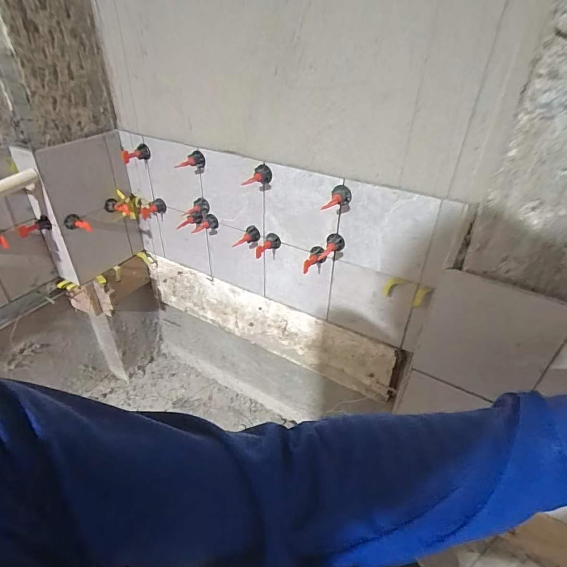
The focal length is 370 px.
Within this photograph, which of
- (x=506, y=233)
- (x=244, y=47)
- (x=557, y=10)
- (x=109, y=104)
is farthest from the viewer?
(x=109, y=104)

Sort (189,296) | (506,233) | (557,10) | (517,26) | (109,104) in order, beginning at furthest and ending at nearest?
(189,296)
(109,104)
(517,26)
(506,233)
(557,10)

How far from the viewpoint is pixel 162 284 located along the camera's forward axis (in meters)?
1.00

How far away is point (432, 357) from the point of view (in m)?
0.44

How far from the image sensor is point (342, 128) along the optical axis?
571 millimetres

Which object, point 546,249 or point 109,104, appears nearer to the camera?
point 546,249

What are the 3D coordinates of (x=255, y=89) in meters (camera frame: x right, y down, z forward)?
(-0.047, -0.333, 0.639)

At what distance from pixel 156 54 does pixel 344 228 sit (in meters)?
0.45

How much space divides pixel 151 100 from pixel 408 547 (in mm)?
791

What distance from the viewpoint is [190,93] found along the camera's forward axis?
68.0 centimetres

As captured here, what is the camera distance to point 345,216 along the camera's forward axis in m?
0.62

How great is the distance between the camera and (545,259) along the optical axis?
0.35 meters

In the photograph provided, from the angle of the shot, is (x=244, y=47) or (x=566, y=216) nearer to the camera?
(x=566, y=216)

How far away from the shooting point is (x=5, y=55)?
24.37 inches

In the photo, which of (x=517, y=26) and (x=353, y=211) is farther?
(x=353, y=211)

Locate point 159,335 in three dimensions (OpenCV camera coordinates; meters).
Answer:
(-0.382, 0.161, 1.153)

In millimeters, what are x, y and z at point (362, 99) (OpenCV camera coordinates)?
(114, -264, 533)

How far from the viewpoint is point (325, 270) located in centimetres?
69.9

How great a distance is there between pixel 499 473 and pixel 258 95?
2.045 feet

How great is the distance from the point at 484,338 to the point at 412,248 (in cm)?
22.2

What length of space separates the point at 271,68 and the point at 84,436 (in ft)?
1.93

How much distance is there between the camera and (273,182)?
666 mm

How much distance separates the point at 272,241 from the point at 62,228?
43.2 centimetres
